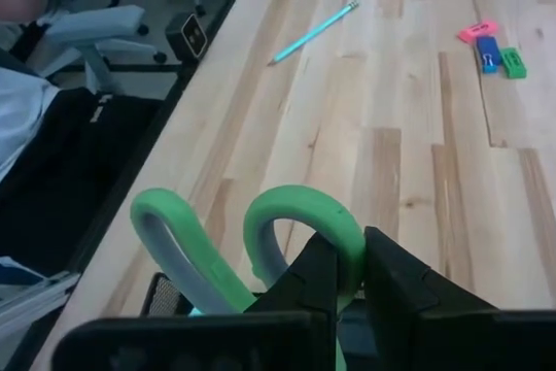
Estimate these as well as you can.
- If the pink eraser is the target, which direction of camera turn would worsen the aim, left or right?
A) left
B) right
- A) left
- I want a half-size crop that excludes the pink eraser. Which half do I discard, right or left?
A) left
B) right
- B) right
